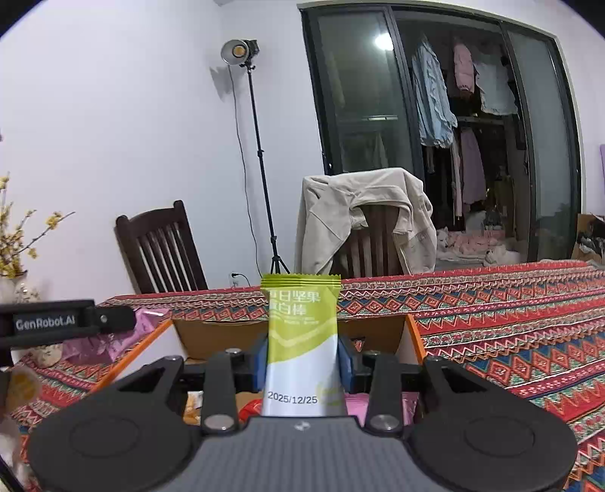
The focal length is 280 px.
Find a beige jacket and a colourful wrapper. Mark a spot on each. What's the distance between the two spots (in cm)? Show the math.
Beige jacket: pixel (331, 200), depth ≈ 108.3 cm
Colourful wrapper: pixel (303, 385), depth ≈ 10.9 cm
Difference across the image ≈ 34.8 cm
Depth difference = 108.3 - 10.9 = 97.4 cm
Straight-line distance = √(difference across the image² + depth difference²) = √(34.8² + 97.4²) = 103.4 cm
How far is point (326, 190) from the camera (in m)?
1.073
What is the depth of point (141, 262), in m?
0.810
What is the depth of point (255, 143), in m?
1.613
